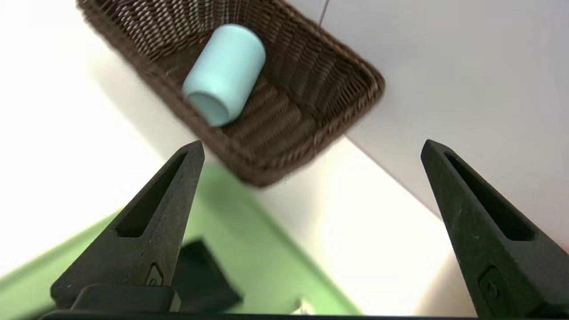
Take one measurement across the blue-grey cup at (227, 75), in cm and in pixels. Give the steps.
Actual span ≈ 6.7 cm
Edge pixels: (198, 58), (251, 90)
Apparent span = √((251 - 198)² + (90 - 58)²) = 62 px
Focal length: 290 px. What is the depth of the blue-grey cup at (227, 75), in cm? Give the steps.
Depth = focal length · actual span / apparent span = 290 · 6.7 / 62 = 31.3 cm
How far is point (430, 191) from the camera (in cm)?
34.7
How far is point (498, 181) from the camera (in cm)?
28.1
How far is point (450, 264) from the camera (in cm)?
32.3
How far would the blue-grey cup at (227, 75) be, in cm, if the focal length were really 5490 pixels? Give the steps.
Depth = focal length · actual span / apparent span = 5490 · 6.7 / 62 = 593.3 cm
